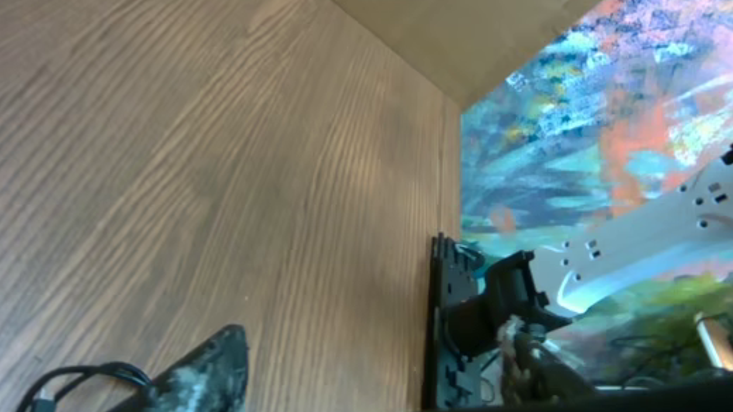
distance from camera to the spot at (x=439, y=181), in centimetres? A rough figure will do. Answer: around 76 centimetres
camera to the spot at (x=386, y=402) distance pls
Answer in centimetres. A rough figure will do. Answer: around 48 centimetres
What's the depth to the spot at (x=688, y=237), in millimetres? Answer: around 354 millimetres
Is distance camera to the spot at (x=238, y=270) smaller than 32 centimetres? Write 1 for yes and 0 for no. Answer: 0
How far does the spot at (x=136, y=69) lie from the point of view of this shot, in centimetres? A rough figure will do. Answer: around 49 centimetres
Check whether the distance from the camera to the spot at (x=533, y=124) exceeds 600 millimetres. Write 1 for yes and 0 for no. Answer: 1
